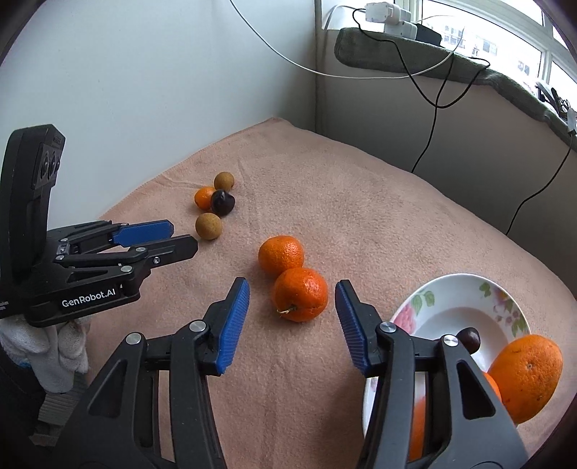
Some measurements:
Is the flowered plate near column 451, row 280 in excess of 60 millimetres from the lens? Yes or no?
yes
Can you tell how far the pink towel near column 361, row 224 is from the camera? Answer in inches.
8.6 inches
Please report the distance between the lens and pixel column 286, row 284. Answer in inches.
5.7 inches
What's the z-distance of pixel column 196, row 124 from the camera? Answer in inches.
11.3 inches
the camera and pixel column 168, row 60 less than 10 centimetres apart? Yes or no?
no
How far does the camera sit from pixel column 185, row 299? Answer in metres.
0.171 metres
